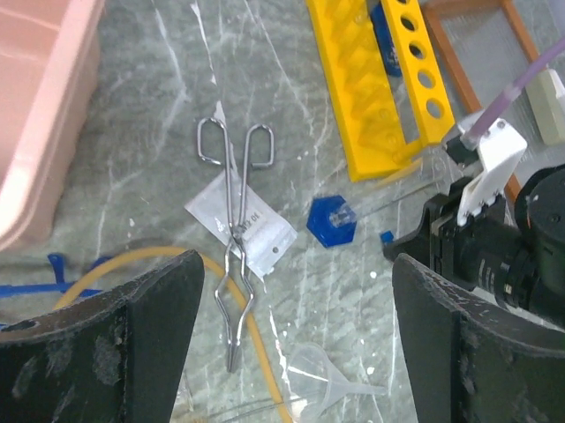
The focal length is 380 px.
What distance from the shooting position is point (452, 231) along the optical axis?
0.279 metres

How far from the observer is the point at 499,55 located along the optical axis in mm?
533

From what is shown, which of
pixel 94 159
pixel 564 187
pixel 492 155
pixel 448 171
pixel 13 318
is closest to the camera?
pixel 564 187

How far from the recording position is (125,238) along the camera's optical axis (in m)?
0.334

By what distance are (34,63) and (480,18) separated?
565mm

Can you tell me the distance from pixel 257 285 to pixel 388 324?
14.5cm

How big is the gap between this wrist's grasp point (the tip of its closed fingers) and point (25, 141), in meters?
0.144

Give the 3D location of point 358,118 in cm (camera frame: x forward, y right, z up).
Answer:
(41.7, 8.5, 10.3)

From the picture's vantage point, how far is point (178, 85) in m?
0.381

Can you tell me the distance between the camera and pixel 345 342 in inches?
14.50

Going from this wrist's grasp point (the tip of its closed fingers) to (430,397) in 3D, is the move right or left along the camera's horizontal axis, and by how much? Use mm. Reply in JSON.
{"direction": "right", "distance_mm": 34}

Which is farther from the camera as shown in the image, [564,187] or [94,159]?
[94,159]

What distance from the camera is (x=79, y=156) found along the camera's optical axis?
339mm

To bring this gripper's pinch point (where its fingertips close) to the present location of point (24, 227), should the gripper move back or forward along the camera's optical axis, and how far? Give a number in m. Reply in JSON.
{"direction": "forward", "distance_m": 0.041}

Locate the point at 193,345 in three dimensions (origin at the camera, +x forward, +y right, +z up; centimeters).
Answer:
(32.9, -7.5, -11.4)

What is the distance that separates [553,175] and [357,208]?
215mm

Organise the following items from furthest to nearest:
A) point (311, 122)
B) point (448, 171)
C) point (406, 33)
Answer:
point (448, 171) > point (311, 122) > point (406, 33)

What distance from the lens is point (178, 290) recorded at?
124 millimetres

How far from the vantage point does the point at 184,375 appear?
0.321m

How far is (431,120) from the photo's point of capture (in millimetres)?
350

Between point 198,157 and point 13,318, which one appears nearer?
point 13,318

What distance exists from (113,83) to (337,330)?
1.033 feet

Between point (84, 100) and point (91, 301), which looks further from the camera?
point (84, 100)

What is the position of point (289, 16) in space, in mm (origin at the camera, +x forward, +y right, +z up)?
(442, 8, 227)

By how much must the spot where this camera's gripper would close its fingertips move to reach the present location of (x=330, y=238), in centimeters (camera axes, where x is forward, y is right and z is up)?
(23.5, 4.3, -0.9)

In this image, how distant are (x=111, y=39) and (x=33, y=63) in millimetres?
70

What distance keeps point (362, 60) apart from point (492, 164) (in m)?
0.241
